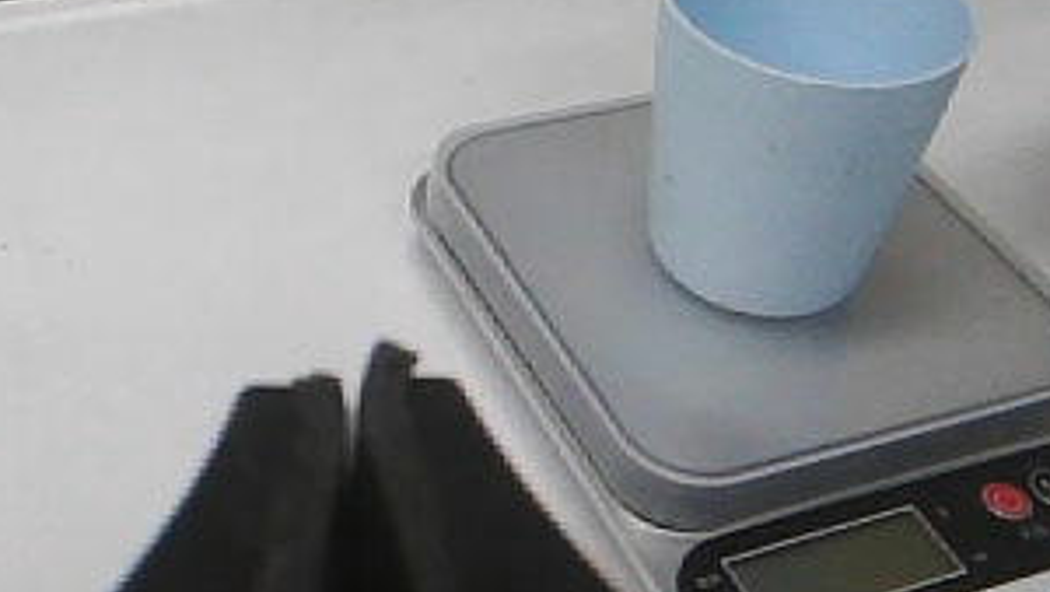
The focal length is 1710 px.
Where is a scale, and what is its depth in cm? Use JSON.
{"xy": [890, 509], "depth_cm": 41.6}
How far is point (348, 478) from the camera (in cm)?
11.9
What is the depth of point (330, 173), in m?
0.548
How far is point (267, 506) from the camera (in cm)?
10.3
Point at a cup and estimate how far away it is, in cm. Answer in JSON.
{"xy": [813, 43], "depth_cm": 45.7}
